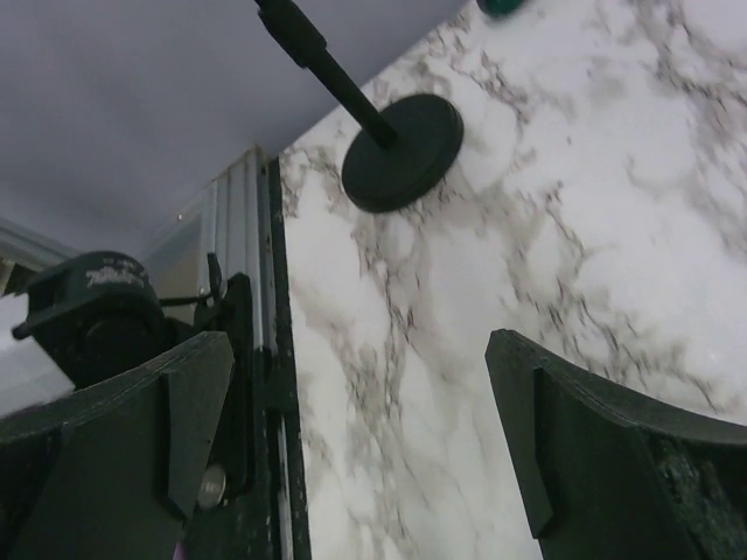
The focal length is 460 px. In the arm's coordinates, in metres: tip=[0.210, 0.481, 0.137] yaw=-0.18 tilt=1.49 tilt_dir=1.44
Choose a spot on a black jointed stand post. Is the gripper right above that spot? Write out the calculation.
Black jointed stand post: pixel (403, 152)
Going straight down, the gripper lands at: (499, 432)
Gap right in the image ≈ -0.033 m
Gap up in the image ≈ 0.215 m
Image right, in the arm's axes = (cos(yaw), sin(yaw)) = (cos(-0.18), sin(-0.18)) = (0.984, -0.179)
Image up, in the arm's axes = (-sin(yaw), cos(yaw)) = (0.179, 0.984)
Move = gap right × image right + gap up × image up = -0.033 × (0.984, -0.179) + 0.215 × (0.179, 0.984) = (0.006, 0.217) m
Goal = tip + move = (0.210, 0.481) + (0.006, 0.217) = (0.216, 0.698) m
Length of the move = √(0.006² + 0.217²) = 0.217 m
Lined up (within 0.02 m)? 0.217 ≥ 0.02, so no
